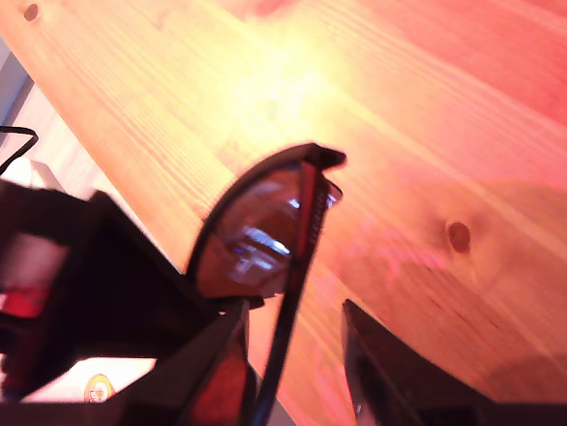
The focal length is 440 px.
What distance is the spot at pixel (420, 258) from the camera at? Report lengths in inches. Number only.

10

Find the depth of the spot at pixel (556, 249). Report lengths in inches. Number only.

8

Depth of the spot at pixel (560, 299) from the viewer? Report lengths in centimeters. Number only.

21

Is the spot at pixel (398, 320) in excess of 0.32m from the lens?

Nope.

